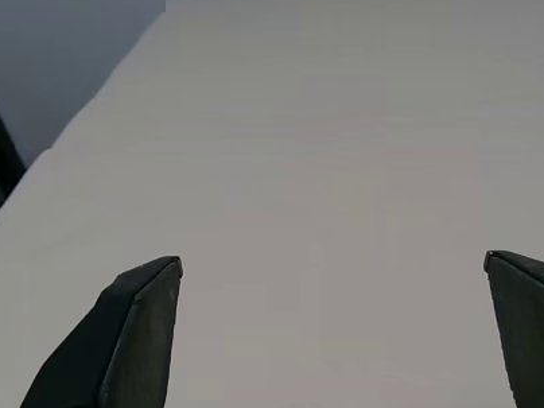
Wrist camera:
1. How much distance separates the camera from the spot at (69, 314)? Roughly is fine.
29 cm from the camera.
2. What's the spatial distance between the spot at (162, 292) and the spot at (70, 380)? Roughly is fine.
Best guess: 3 cm.
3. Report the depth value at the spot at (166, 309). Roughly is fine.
11 cm, roughly.
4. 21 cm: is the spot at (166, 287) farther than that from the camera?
No
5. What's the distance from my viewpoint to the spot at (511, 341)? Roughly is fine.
Maybe 11 cm.
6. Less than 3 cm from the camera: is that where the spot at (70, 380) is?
No
